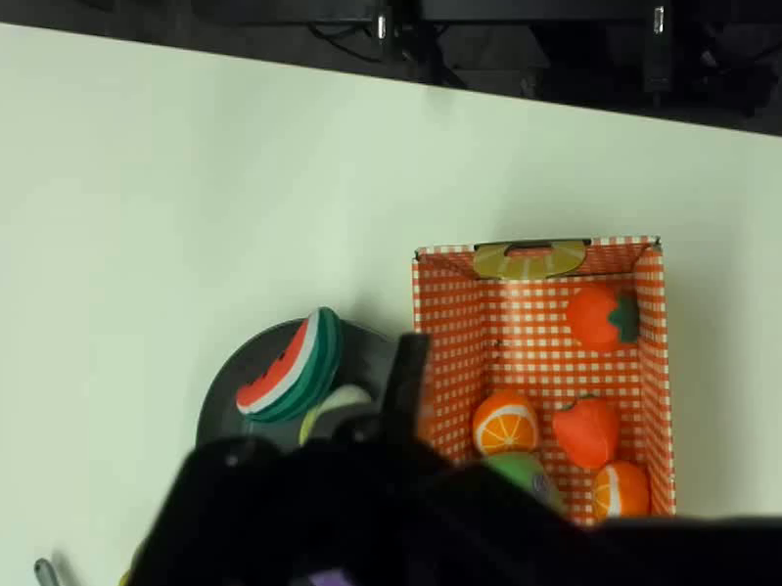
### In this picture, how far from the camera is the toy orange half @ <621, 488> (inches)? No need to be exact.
It's roughly 21 inches from the lens.

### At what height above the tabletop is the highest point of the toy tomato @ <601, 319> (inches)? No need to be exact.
Its top is 3 inches up.

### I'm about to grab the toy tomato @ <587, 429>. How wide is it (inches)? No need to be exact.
About 2 inches.

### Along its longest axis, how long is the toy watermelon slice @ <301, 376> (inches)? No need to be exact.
Probably 4 inches.

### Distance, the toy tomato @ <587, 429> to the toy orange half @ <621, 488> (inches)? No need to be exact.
~2 inches

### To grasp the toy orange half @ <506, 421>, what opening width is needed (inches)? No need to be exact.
My estimate is 2 inches.

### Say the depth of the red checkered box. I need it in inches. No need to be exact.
The red checkered box sits about 24 inches away.

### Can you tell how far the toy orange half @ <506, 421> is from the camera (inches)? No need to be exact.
I'd say 22 inches.

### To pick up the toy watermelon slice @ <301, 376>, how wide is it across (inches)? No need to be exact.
Probably around 2 inches.

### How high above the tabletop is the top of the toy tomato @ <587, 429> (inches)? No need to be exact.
It reaches 3 inches.

